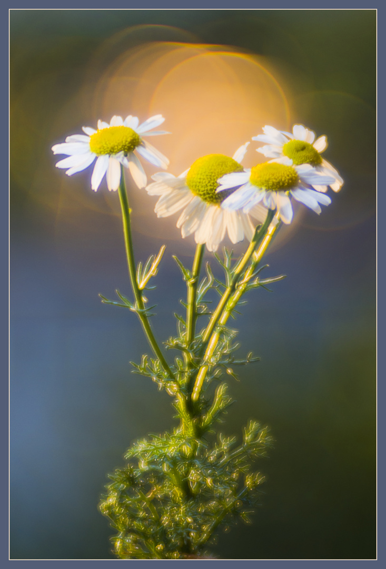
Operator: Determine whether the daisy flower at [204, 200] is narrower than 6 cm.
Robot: Yes.
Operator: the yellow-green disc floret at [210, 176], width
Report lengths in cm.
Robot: roughly 1.0 cm
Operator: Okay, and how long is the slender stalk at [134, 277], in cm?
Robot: close to 4.7 cm
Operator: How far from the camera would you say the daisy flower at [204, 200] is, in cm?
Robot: About 12.3 cm.
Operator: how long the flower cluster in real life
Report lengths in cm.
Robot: Probably 6.1 cm.
